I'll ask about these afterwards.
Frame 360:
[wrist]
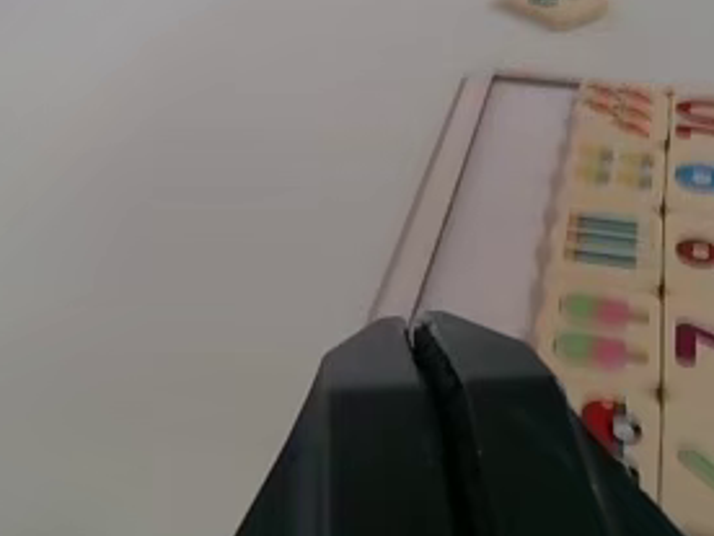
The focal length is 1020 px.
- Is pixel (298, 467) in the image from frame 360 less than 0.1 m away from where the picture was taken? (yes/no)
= yes
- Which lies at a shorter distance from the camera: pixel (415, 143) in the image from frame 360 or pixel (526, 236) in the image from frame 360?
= pixel (526, 236) in the image from frame 360
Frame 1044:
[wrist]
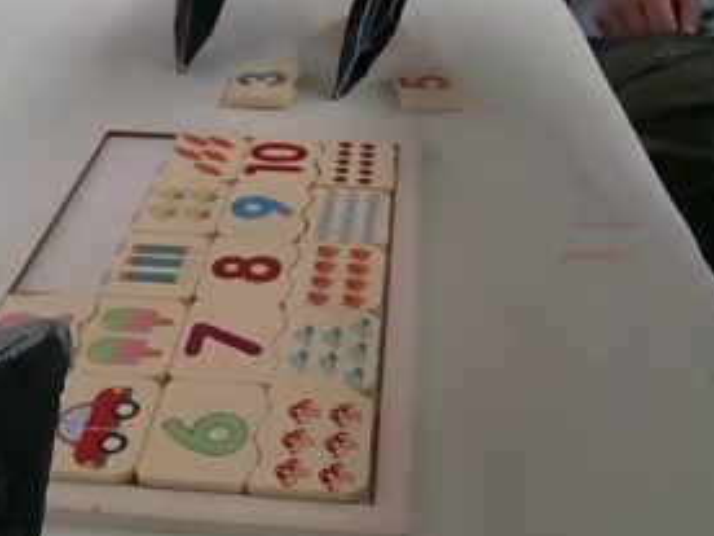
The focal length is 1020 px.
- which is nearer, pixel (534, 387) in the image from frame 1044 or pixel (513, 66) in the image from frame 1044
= pixel (534, 387) in the image from frame 1044
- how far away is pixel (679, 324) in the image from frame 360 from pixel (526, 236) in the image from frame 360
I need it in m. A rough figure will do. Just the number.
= 0.05
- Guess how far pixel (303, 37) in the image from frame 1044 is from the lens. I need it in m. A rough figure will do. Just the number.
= 0.49
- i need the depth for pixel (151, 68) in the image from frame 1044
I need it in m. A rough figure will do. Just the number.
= 0.45
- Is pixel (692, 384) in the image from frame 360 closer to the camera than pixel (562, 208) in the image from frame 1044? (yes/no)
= yes
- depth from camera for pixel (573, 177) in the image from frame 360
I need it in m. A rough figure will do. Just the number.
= 0.29
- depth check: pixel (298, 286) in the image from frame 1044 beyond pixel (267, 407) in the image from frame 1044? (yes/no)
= yes
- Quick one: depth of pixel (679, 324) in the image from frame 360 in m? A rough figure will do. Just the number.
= 0.23
